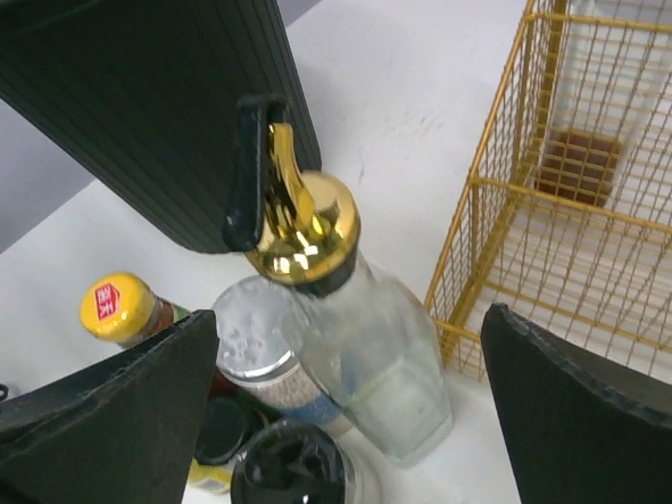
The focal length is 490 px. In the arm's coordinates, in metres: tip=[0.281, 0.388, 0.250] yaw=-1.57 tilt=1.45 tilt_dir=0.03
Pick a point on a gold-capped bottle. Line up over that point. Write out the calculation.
Gold-capped bottle: pixel (361, 331)
Spot straight below the gripper: (379, 370)
Error right in the image ≈ -0.003 m
Error up in the image ≈ 0.007 m
Image right, in the arm's axes = (cos(yaw), sin(yaw)) = (cos(-1.57), sin(-1.57)) = (0.001, -1.000)
Image up, in the arm's axes = (-sin(yaw), cos(yaw)) = (1.000, 0.001)
Move = error right × image right + error up × image up = -0.003 × (0.001, -1.000) + 0.007 × (1.000, 0.001) = (0.007, 0.003) m
Target = tip + move = (0.281, 0.388) + (0.007, 0.003) = (0.288, 0.391) m
Distance to move = √(0.007² + 0.003²) = 0.008 m
Lined up before moving (within 0.02 m)? 0.008 < 0.02, so yes
